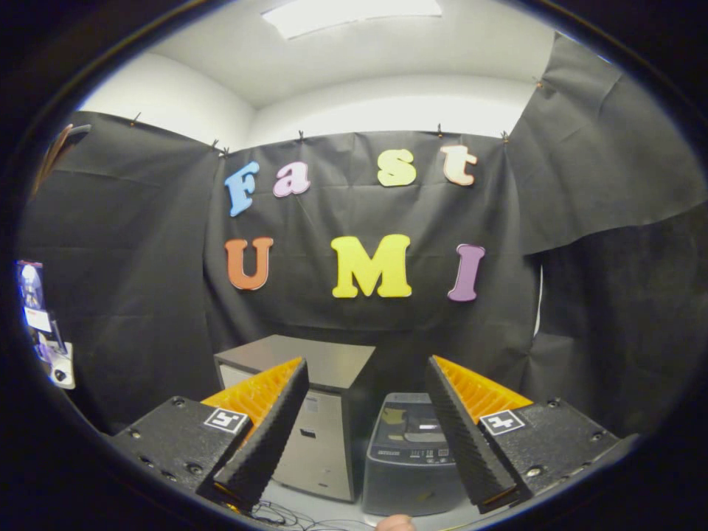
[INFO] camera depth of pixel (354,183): 112 cm
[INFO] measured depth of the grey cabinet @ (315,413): 43 cm
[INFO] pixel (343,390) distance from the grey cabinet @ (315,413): 11 cm
